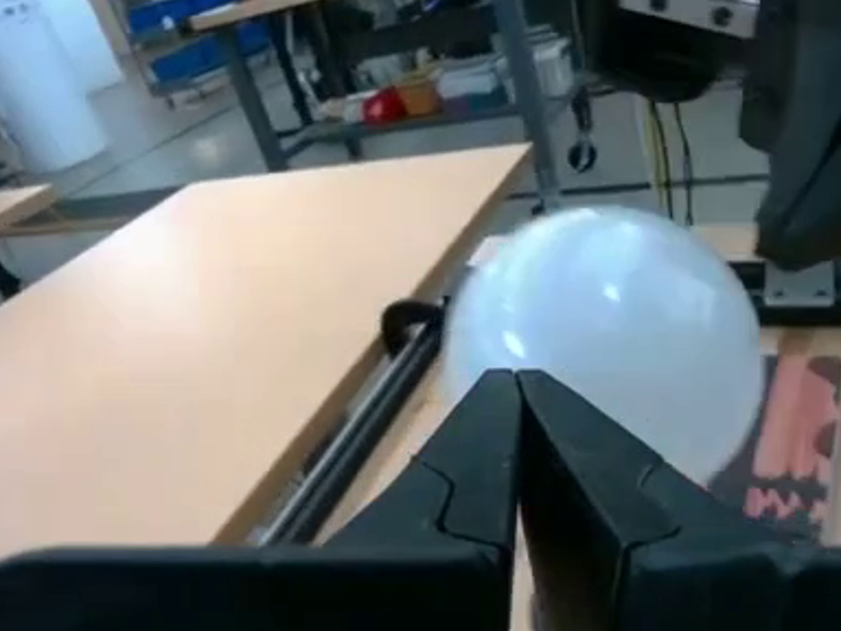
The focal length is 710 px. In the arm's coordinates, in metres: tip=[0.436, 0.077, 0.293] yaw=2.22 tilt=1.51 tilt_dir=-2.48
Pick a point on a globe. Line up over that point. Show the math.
Globe: at (607, 323)
Spot straight below the gripper: below the image
Gap right in the image ≈ 0.019 m
Gap up in the image ≈ 0.021 m
Image right, in the arm's axes = (cos(yaw), sin(yaw)) = (cos(2.22), sin(2.22)) = (-0.605, 0.797)
Image up, in the arm's axes = (-sin(yaw), cos(yaw)) = (-0.797, -0.605)
Move = gap right * image right + gap up * image up = 0.019 * (-0.605, 0.797) + 0.021 * (-0.797, -0.605) = (-0.028, 0.002) m
Goal = tip + move = (0.436, 0.077) + (-0.028, 0.002) = (0.408, 0.079) m
Length of the move = sqrt((-0.028)^2 + 0.002^2) = 0.028 m
Lined up already (within 0.02 m)? 0.028 >= 0.02, so no
